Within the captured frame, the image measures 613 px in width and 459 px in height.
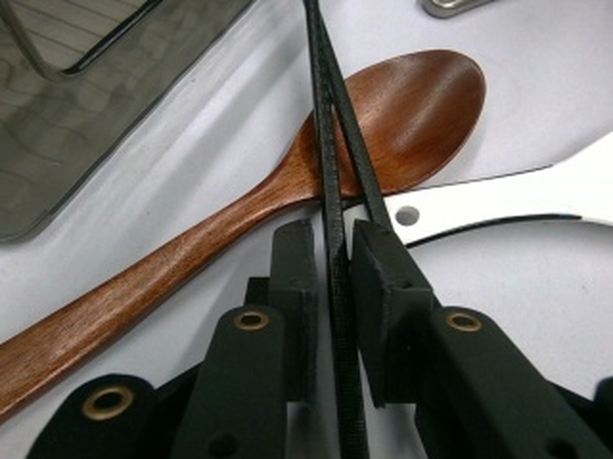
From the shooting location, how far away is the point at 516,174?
0.119m

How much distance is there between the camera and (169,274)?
4.07 inches

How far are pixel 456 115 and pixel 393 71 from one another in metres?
0.024

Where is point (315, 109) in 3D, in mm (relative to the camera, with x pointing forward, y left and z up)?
(120, -2, 34)

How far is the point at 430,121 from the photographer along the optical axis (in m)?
0.125

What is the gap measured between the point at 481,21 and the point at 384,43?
0.152 feet

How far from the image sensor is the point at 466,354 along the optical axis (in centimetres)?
5.6

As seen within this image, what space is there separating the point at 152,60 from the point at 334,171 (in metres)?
0.068

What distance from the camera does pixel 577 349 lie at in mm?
111

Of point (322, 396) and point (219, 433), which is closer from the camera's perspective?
point (219, 433)

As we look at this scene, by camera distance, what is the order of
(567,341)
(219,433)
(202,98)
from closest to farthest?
1. (219,433)
2. (567,341)
3. (202,98)

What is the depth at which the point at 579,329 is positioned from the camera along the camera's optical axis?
11.3 centimetres

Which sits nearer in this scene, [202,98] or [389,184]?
[389,184]

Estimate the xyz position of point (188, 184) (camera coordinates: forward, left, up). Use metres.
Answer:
(0.125, 0.036, 0.014)

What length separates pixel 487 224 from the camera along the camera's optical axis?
112 millimetres

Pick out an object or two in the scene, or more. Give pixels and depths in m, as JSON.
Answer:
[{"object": "brown wooden spoon", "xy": [205, 230], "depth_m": 0.107}, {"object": "white ceramic spoon", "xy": [596, 188], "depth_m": 0.121}]

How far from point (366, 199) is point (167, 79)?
8.2 centimetres

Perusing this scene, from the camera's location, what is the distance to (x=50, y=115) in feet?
0.328
